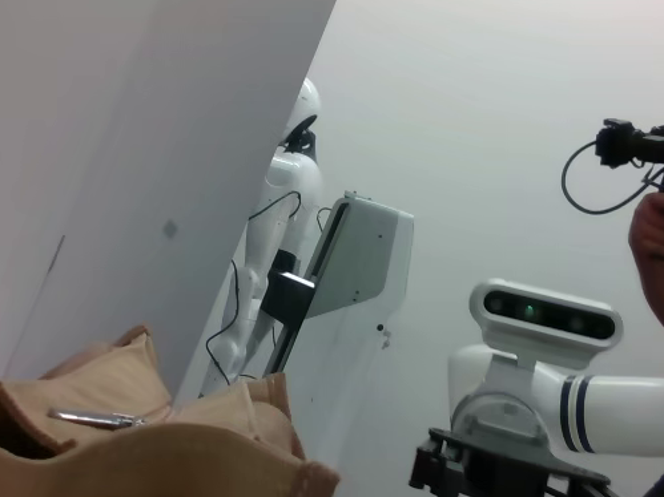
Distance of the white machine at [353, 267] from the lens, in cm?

Around 231.8 cm.

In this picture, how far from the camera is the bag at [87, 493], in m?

Around 0.234 m.

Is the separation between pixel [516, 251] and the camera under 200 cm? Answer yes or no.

No.

